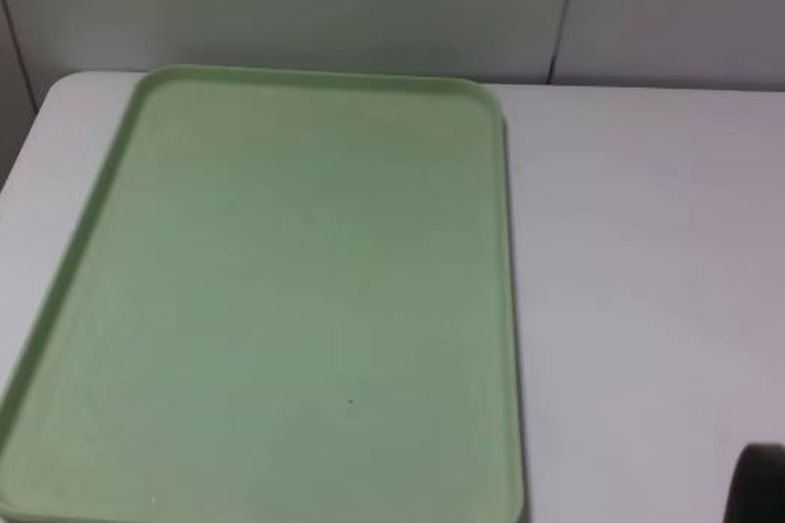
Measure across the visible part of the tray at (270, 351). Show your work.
True size: about 27.0 cm
Edges: (47, 295), (512, 322)
Apparent size = sqrt((512 - 47)^2 + (322 - 295)^2) = 466 px
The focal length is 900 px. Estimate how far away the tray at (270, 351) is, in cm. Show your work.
Distance = focal length * true size / apparent size = 900 * 27.0 / 466 = 52.1 cm
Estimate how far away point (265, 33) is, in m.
0.652
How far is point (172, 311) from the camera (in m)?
0.524
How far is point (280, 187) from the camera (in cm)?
59.8
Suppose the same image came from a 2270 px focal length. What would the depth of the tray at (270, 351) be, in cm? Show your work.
Distance = focal length * true size / apparent size = 2270 * 27.0 / 466 = 131.5 cm
